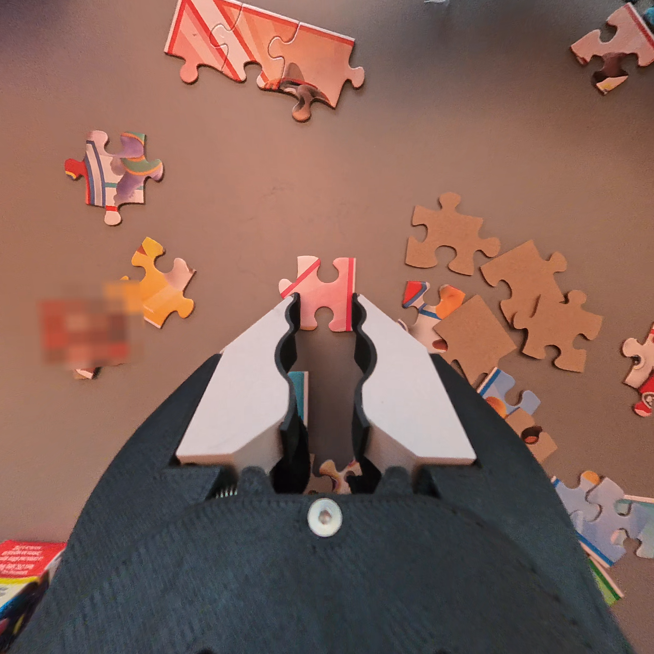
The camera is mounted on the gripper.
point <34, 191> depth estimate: 15.3 cm
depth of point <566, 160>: 15.3 cm
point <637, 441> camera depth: 15.5 cm
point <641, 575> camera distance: 15.7 cm
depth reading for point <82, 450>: 15.6 cm
